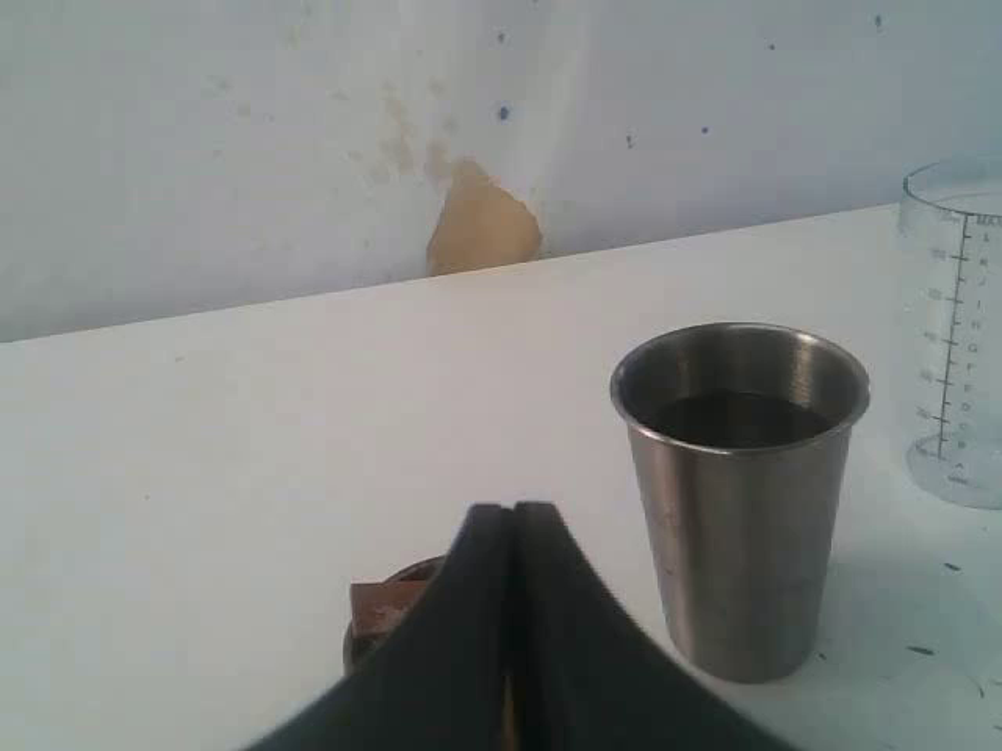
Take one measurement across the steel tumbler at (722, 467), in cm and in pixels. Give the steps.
True size ≈ 13.2 cm
Opposite edges: (680, 652), (755, 324)
Apparent size = √((755 - 680)² + (652 - 324)²) = 336 px
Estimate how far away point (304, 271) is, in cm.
73.9
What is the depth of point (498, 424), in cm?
46.4
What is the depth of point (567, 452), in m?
0.429
